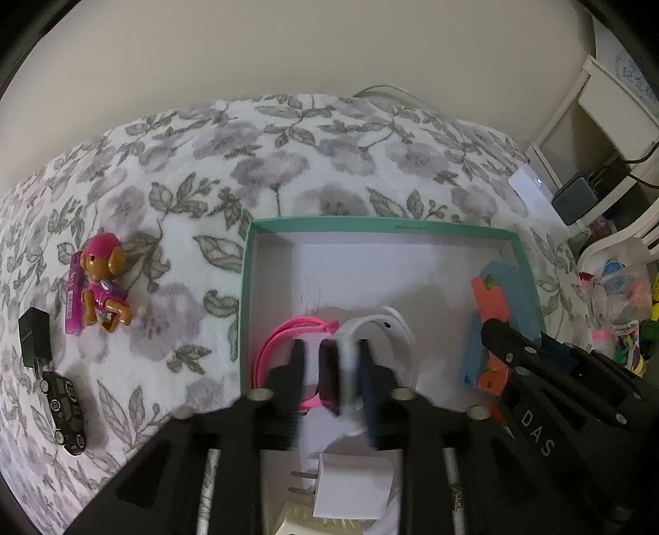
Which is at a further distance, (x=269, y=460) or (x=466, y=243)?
(x=466, y=243)

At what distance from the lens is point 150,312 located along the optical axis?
0.157 metres

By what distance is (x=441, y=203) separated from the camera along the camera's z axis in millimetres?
223

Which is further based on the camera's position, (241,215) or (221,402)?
(241,215)

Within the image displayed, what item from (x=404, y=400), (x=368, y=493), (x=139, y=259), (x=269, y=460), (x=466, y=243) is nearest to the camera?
(x=404, y=400)

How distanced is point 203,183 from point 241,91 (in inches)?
7.82

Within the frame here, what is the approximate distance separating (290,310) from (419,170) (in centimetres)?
19.4

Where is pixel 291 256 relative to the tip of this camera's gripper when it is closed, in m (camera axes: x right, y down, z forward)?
(-0.026, -0.054, 0.050)

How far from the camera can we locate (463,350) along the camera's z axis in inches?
6.64

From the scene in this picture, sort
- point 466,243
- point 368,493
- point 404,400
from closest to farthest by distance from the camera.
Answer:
point 404,400
point 368,493
point 466,243

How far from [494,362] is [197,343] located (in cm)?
20.2

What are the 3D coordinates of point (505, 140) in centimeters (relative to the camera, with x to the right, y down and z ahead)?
(30.5, -24.7, 30.6)

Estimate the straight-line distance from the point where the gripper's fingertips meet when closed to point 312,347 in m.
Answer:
0.030

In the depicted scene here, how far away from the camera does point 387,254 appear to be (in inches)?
7.44

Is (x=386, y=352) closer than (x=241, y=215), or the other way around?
(x=386, y=352)

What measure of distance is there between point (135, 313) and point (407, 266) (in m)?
0.216

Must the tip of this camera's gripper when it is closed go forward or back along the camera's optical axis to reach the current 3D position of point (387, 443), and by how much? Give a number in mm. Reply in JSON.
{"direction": "back", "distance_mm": 65}

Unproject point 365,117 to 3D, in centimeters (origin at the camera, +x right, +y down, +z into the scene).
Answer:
(4.5, -20.4, 26.1)

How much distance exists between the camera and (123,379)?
135 millimetres

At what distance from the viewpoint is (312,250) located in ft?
0.603

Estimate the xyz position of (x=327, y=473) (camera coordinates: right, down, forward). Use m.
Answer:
(0.000, 0.104, 0.110)

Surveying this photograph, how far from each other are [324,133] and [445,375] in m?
0.257

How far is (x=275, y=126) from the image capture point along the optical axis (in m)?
0.239

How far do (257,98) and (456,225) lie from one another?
0.293 metres

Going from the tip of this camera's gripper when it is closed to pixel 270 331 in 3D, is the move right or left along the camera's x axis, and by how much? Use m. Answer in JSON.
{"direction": "left", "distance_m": 0.037}

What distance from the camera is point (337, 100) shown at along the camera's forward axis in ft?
0.893

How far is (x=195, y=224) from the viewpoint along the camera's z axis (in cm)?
18.5
